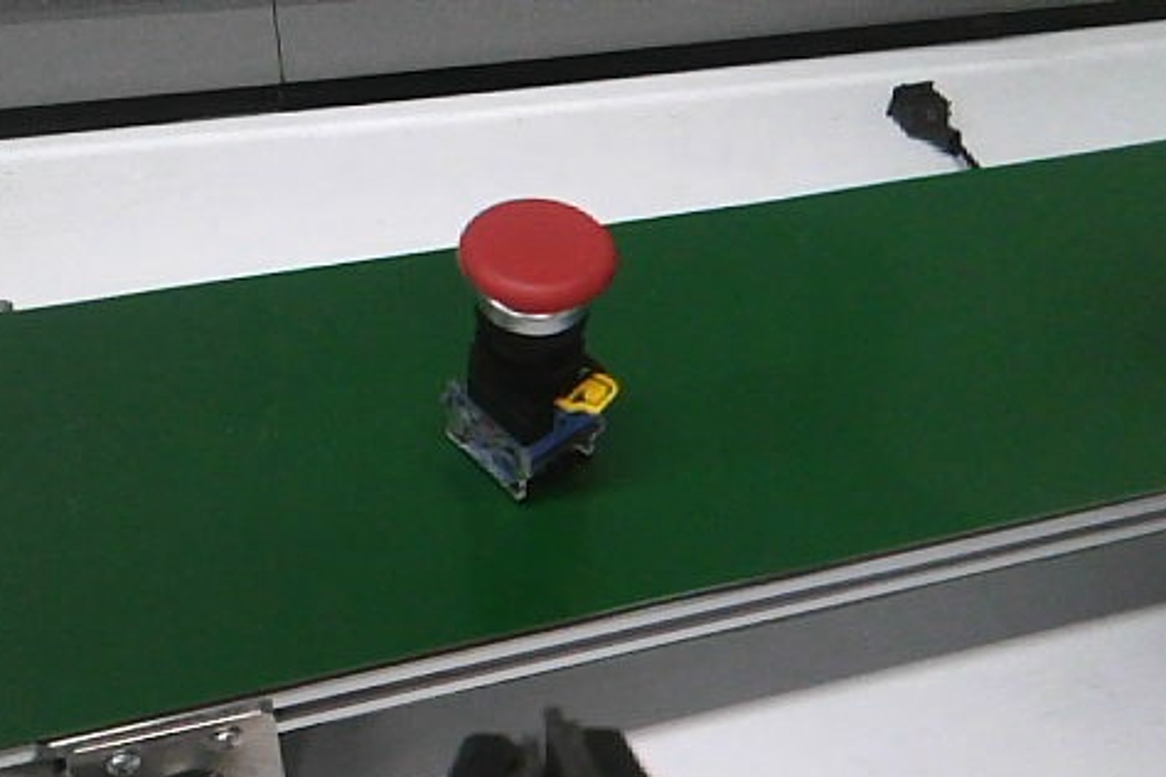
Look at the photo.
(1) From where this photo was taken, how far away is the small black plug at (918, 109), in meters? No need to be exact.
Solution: 0.56 meters
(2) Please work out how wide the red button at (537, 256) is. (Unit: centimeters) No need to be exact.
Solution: 4 centimeters
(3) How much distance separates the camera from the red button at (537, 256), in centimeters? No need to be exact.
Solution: 27 centimeters
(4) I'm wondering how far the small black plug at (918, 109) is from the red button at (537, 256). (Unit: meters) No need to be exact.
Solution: 0.37 meters
